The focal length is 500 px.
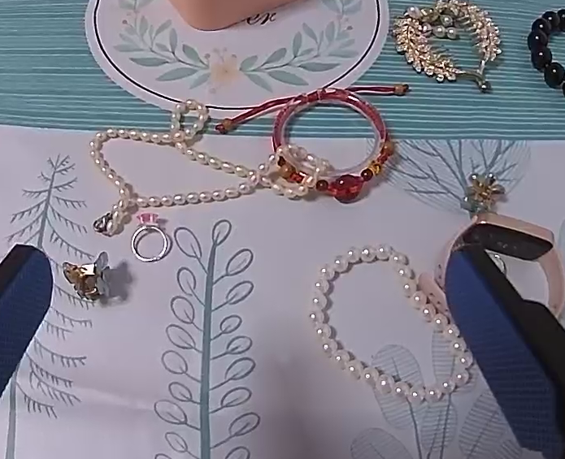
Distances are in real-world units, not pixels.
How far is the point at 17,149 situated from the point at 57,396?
0.14 m

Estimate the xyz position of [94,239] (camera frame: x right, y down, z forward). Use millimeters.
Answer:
(-89, 8, 229)

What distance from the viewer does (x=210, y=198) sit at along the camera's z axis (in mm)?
240

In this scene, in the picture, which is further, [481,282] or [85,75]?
[85,75]

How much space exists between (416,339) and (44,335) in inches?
6.51

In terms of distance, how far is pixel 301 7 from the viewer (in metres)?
0.30

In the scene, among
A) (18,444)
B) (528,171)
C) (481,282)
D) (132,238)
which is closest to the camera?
(481,282)

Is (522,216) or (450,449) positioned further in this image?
(522,216)

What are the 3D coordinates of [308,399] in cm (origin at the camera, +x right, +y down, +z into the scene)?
(1.2, 7.3, 20.5)

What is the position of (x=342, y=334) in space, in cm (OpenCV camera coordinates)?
(2.6, 4.7, 21.8)

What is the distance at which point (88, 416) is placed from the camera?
0.19m

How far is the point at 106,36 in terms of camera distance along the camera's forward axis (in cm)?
28.5

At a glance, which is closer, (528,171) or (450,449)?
(450,449)

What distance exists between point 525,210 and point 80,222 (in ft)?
0.75

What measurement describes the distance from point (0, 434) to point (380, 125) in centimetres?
23.9

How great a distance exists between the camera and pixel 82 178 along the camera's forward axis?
0.24 m

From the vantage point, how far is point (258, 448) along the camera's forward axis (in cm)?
19.5

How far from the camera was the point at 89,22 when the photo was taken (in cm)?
29.0

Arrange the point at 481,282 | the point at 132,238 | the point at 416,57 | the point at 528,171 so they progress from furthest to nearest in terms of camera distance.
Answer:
the point at 416,57
the point at 528,171
the point at 132,238
the point at 481,282

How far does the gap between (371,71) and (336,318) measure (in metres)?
0.15

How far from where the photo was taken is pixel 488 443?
0.20 m

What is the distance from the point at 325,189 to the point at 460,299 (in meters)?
0.13

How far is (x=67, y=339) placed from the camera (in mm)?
208
